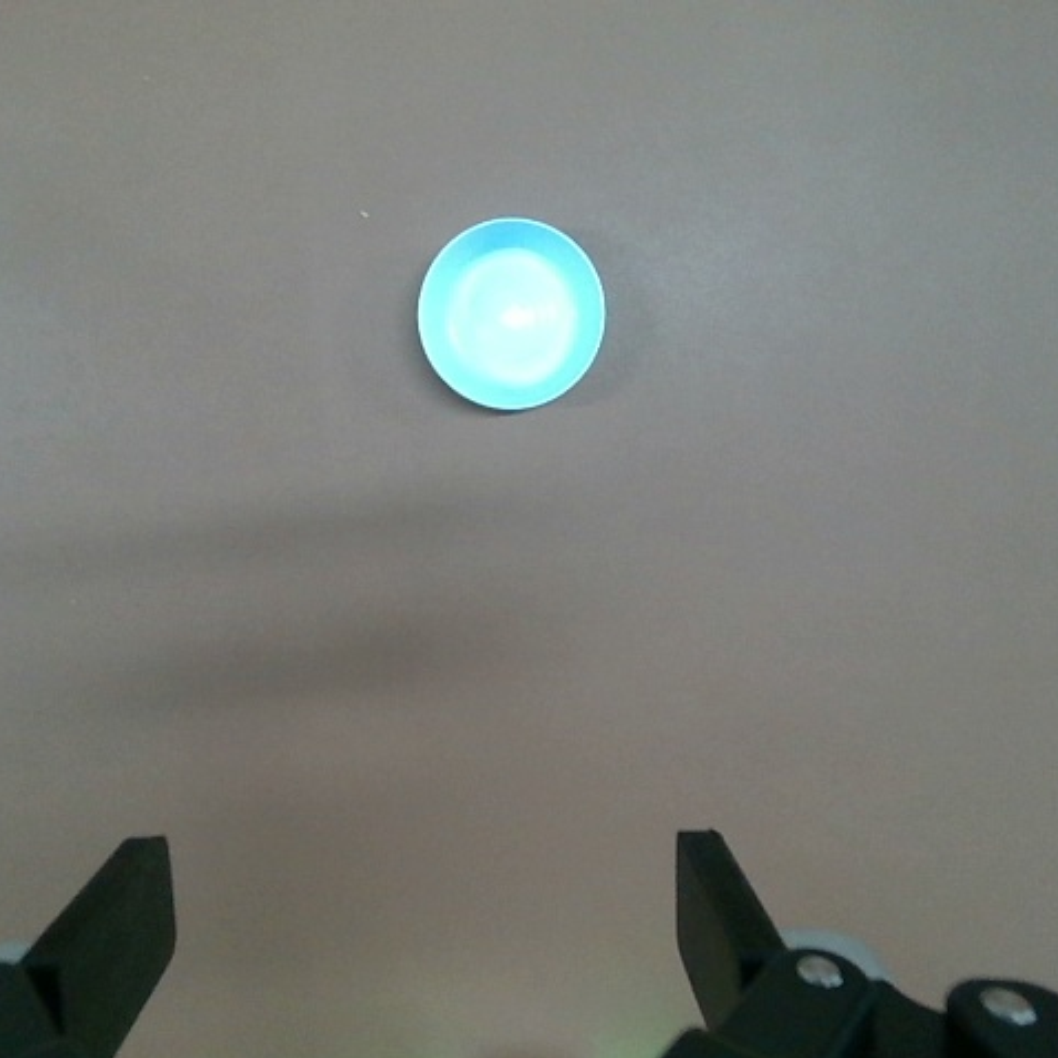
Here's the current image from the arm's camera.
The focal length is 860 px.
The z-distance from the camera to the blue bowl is 58.5 cm.
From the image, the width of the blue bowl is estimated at 12.3 cm.
